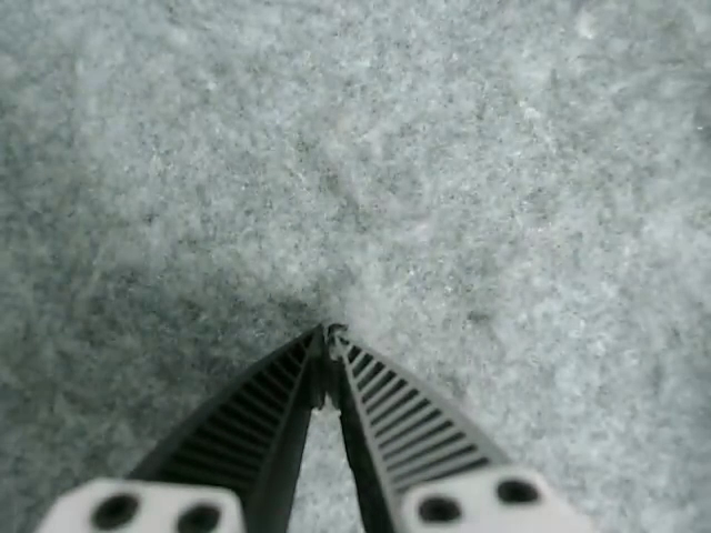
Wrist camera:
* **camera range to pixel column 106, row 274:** 14 centimetres
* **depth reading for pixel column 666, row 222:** 14 centimetres
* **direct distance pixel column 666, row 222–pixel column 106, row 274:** 16 centimetres
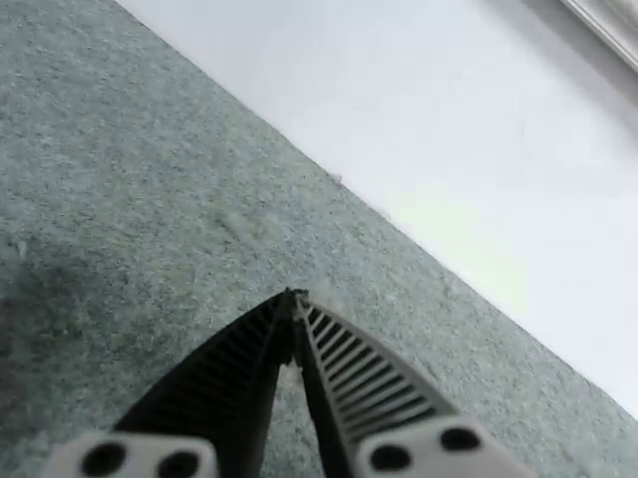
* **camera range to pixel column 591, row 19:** 35 centimetres
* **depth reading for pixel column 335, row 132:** 46 centimetres
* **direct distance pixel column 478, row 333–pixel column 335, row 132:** 24 centimetres
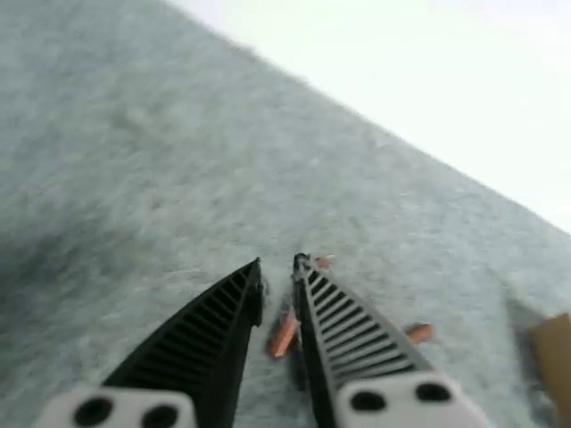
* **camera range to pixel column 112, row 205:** 24 centimetres
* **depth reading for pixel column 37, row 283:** 20 centimetres
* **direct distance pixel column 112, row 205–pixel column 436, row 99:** 35 centimetres
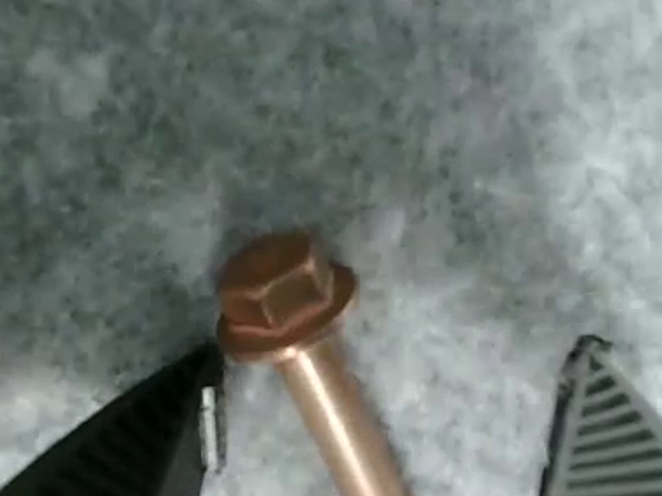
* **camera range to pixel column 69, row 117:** 10 centimetres
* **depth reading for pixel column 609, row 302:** 13 centimetres
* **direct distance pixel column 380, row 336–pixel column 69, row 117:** 5 centimetres
